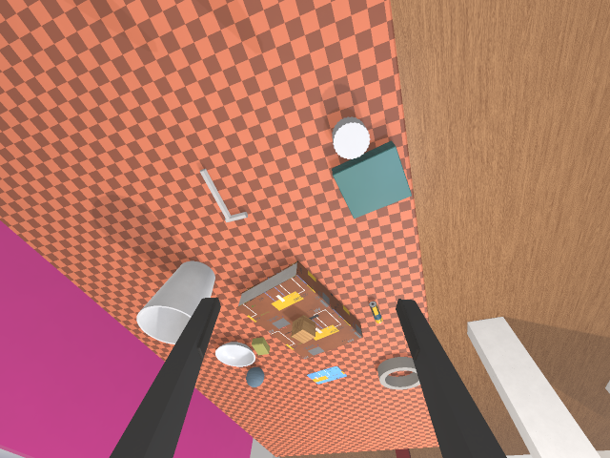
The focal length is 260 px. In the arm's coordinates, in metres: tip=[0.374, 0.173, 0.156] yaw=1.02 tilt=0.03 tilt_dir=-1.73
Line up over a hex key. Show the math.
Hex key: at (220, 200)
Where the gripper would land: (314, 144)
Error right in the picture ≈ -0.131 m
Error up in the picture ≈ -0.078 m
Picture right, in the arm's axes = (cos(yaw), sin(yaw)) = (cos(1.02), sin(1.02)) = (0.523, 0.852)
Picture up, in the arm's axes = (-sin(yaw), cos(yaw)) = (-0.852, 0.523)
Move = error right · picture right + error up · picture up = -0.131 · (0.523, 0.852) + (-0.078) · (-0.852, 0.523) = (-0.002, -0.152) m
New position = tip + move = (0.374, 0.173) + (-0.002, -0.152) = (0.372, 0.021) m
Distance to move = √((-0.002)² + (-0.152)²) = 0.152 m
Lined up before moving (within 0.02 m)? 0.152 ≥ 0.02, so no
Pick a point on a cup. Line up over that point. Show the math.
Cup: at (178, 298)
Where the gripper would land: (314, 144)
Error right in the picture ≈ -0.187 m
Error up in the picture ≈ -0.192 m
Picture right, in the arm's axes = (cos(yaw), sin(yaw)) = (cos(1.02), sin(1.02)) = (0.523, 0.852)
Picture up, in the arm's axes = (-sin(yaw), cos(yaw)) = (-0.852, 0.523)
Move = error right · picture right + error up · picture up = -0.187 · (0.523, 0.852) + (-0.192) · (-0.852, 0.523) = (0.066, -0.260) m
New position = tip + move = (0.374, 0.173) + (0.066, -0.260) = (0.440, -0.087) m
Distance to move = √(0.066² + (-0.260)²) = 0.268 m
Lined up before moving (within 0.02 m)? 0.268 ≥ 0.02, so no
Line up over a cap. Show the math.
Cap: at (350, 137)
Where the gripper would land: (314, 144)
Error right in the picture ≈ 0.040 m
Error up in the picture ≈ 0.017 m
Picture right, in the arm's axes = (cos(yaw), sin(yaw)) = (cos(1.02), sin(1.02)) = (0.523, 0.852)
Picture up, in the arm's axes = (-sin(yaw), cos(yaw)) = (-0.852, 0.523)
Move = error right · picture right + error up · picture up = 0.040 · (0.523, 0.852) + 0.017 · (-0.852, 0.523) = (0.006, 0.043) m
New position = tip + move = (0.374, 0.173) + (0.006, 0.043) = (0.380, 0.216) m
Distance to move = √(0.006² + 0.043²) = 0.043 m
Lined up before moving (within 0.02 m)? 0.043 ≥ 0.02, so no
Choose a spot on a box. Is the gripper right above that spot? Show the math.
Box: at (372, 180)
Where the gripper would land: (314, 144)
Error right in the picture ≈ 0.073 m
Error up in the picture ≈ -0.037 m
Picture right, in the arm's axes = (cos(yaw), sin(yaw)) = (cos(1.02), sin(1.02)) = (0.523, 0.852)
Picture up, in the arm's axes = (-sin(yaw), cos(yaw)) = (-0.852, 0.523)
Move = error right · picture right + error up · picture up = 0.073 · (0.523, 0.852) + (-0.037) · (-0.852, 0.523) = (0.070, 0.043) m
New position = tip + move = (0.374, 0.173) + (0.070, 0.043) = (0.444, 0.216) m
Distance to move = √(0.070² + 0.043²) = 0.082 m
Lined up (within 0.02 m)? 0.082 ≥ 0.02, so no
